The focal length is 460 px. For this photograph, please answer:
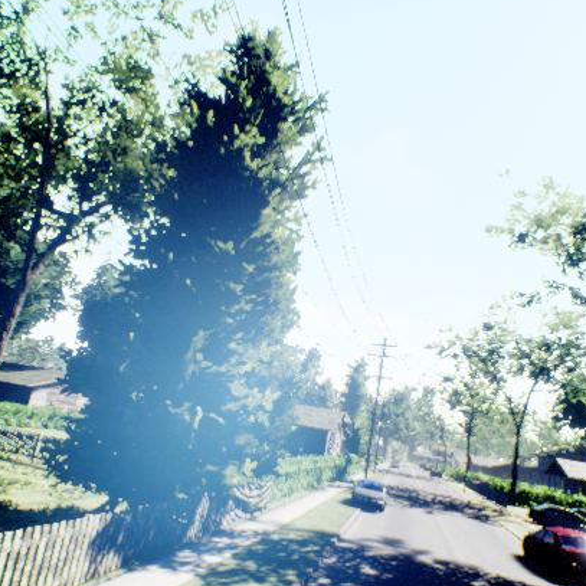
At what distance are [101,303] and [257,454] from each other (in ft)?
171

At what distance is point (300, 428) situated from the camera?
43.4 metres

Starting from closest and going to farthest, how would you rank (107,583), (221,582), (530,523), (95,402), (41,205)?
1. (107,583)
2. (221,582)
3. (95,402)
4. (41,205)
5. (530,523)

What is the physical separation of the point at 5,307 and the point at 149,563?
4651 cm

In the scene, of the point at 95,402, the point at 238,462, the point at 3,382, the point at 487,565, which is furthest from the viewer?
the point at 3,382

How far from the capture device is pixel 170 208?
1474cm

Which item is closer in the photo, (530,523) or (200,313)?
(200,313)

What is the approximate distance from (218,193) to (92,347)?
65.0m

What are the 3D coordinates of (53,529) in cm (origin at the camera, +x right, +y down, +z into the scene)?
(-405, 400, 736)

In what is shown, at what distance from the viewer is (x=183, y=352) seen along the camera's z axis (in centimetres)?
1281

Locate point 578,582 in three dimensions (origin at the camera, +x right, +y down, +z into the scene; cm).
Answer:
(1060, 1078, 1596)

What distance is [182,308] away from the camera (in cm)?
1264

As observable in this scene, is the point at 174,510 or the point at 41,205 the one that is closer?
the point at 174,510

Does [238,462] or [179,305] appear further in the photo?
[179,305]

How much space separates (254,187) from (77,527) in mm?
9894

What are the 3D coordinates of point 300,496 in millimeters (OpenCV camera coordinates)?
(402, 12119, 26112)

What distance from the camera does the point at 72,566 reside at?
7831mm

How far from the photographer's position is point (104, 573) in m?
8.86

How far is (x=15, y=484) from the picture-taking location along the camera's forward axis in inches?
603

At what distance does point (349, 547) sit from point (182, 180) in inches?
517

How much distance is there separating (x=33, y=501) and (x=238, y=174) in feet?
38.8

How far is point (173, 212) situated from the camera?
1399 centimetres

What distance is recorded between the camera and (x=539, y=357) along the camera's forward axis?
50893 mm
